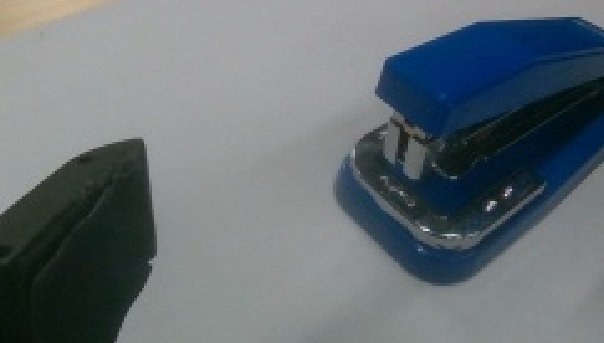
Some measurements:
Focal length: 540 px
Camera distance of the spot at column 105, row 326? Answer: That's 3.1 in.
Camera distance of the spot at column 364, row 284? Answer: That's 6.6 in.
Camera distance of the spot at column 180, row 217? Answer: That's 7.3 in.
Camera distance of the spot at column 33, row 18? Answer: That's 12.4 in.
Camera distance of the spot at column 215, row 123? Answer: That's 8.6 in.
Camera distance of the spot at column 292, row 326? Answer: That's 6.3 in.
